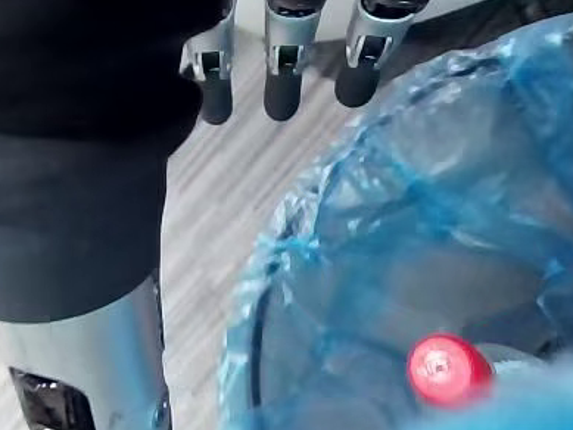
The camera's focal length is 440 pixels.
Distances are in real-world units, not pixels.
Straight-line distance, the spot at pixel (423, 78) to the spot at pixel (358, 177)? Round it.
0.05 meters

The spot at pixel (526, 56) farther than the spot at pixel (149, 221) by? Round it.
0.12 meters

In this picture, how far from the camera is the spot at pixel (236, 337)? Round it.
0.20 meters

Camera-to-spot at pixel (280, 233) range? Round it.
0.22 meters

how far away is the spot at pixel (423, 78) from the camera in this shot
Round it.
0.21 meters

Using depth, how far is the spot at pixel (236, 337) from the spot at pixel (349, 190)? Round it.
0.09 meters

